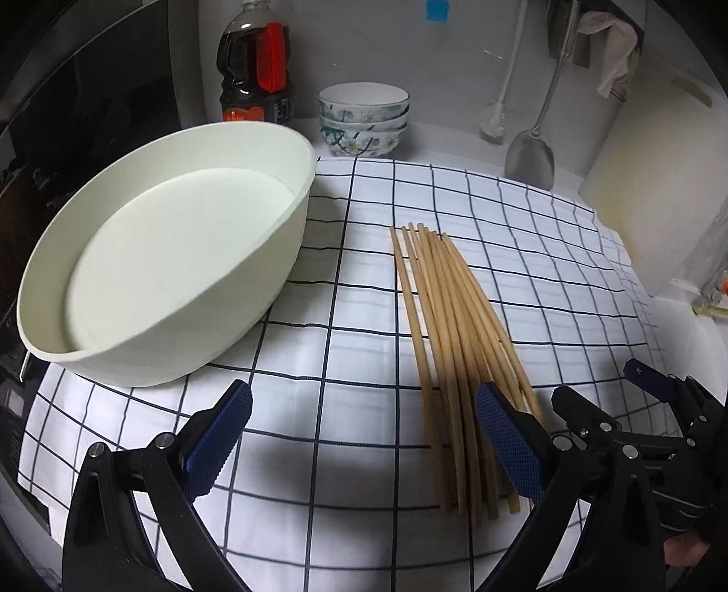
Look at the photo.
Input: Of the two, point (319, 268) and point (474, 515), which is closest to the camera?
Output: Point (474, 515)
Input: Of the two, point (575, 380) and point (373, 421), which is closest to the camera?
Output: Point (373, 421)
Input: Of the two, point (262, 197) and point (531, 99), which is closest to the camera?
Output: Point (262, 197)
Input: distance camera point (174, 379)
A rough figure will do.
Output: Approximately 14cm
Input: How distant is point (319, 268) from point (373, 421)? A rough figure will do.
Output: Approximately 13cm
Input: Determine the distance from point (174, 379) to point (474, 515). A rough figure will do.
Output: Approximately 20cm
